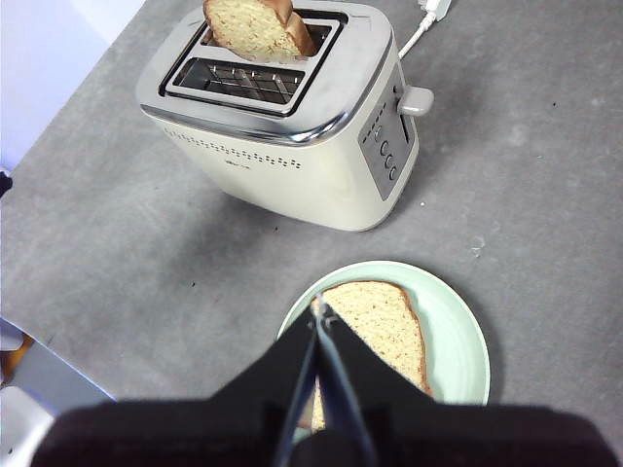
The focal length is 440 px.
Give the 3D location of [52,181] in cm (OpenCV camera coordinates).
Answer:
(-43.7, -8.3, 72.1)

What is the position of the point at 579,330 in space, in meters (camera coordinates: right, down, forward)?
(0.223, 0.085, 0.379)

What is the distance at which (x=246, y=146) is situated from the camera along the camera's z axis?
383 mm

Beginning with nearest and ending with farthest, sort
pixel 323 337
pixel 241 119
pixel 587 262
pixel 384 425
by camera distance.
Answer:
pixel 384 425 → pixel 323 337 → pixel 241 119 → pixel 587 262

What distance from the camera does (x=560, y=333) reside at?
0.38m

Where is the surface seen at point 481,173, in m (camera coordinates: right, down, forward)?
(0.175, -0.063, 0.475)

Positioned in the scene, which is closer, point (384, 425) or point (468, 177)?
point (384, 425)

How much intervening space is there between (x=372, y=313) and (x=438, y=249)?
3.98 inches

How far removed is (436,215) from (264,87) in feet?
0.73

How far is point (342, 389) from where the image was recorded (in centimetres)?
9.0

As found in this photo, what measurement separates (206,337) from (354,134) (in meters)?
0.29

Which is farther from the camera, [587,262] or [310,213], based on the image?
[310,213]

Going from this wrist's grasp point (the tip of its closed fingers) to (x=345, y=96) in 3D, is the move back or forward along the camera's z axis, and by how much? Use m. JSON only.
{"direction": "forward", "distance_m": 0.210}

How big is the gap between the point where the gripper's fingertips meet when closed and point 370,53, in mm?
284

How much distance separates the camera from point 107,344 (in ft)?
1.76

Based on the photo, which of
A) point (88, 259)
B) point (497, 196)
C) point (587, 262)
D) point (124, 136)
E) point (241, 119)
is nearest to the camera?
point (241, 119)

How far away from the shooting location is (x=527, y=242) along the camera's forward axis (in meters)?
0.43

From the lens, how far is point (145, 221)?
61.1 cm

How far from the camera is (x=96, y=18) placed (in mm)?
1393

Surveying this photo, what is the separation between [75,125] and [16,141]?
2.382 ft

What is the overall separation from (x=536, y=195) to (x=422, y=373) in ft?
0.70

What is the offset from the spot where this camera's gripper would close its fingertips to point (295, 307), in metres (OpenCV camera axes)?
(-0.026, 0.056, 0.336)

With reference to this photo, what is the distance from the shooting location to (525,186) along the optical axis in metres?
0.45

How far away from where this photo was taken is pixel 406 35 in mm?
607

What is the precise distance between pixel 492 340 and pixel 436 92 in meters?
0.31

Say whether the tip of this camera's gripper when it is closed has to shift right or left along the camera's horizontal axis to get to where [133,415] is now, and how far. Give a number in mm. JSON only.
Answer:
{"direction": "left", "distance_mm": 23}
